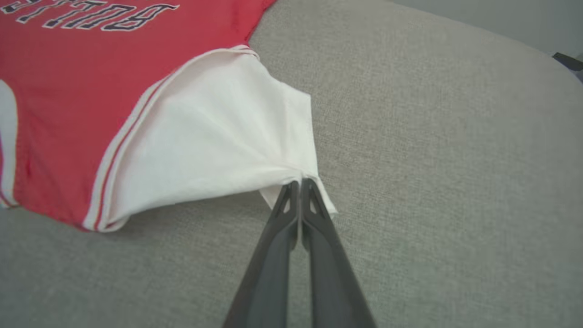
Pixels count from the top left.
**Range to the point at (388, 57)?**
It's about 19.3cm away.

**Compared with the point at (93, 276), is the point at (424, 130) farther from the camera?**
Yes

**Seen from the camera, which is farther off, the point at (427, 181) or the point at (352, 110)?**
The point at (352, 110) is more distant.

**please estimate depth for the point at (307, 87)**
It's 17.1cm away.

